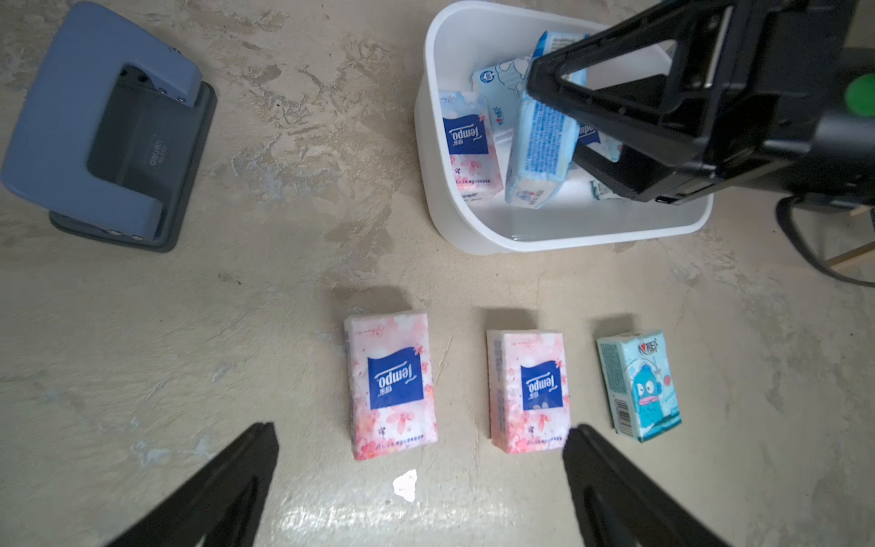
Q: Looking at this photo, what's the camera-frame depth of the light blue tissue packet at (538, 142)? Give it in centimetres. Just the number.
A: 17.1
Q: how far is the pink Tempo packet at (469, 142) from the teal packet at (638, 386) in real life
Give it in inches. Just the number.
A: 8.6
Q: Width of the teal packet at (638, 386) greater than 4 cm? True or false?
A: true
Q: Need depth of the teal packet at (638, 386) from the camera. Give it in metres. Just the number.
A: 0.236
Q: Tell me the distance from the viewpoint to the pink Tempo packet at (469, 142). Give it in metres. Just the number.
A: 0.224
